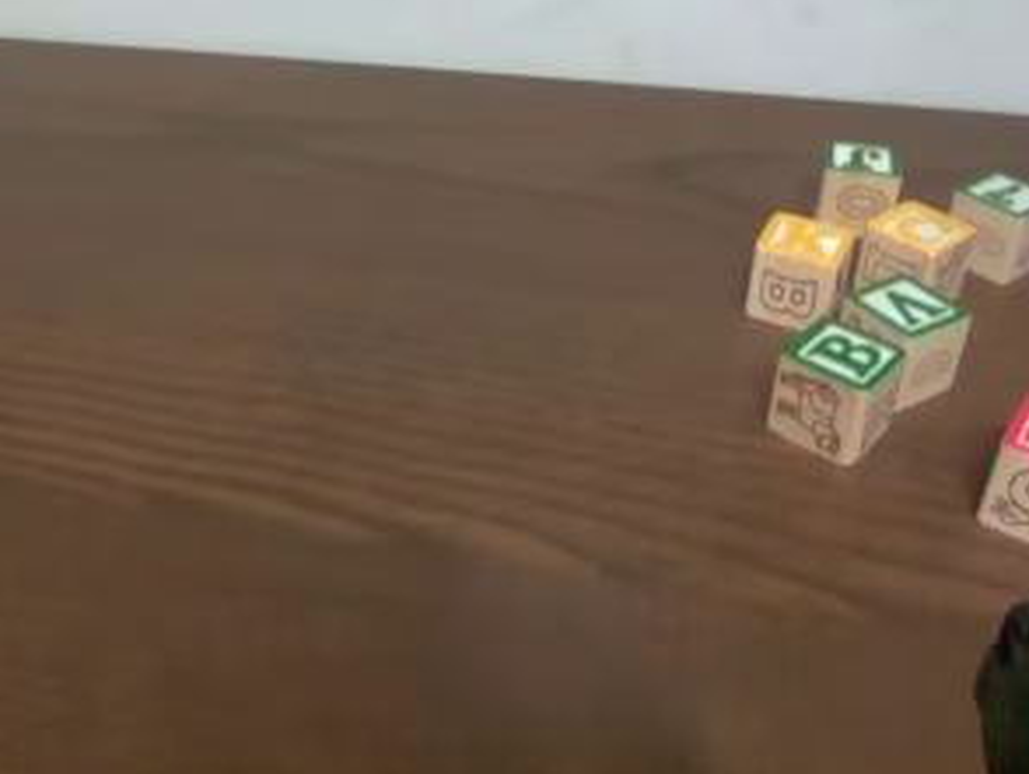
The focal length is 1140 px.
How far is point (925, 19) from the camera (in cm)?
56.6
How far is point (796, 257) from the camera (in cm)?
40.5
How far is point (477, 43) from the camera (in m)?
0.625
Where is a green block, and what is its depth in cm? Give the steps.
Position in the image: (831, 348)
Opposite edges: (800, 336), (886, 374)
Size in pixels = sqrt((886 - 800)^2 + (374 - 336)^2) = 94 px
Actual size: about 2.8 cm
Depth = focal length * actual size / size in pixels = 1140 * 2.8 / 94 = 34.0 cm
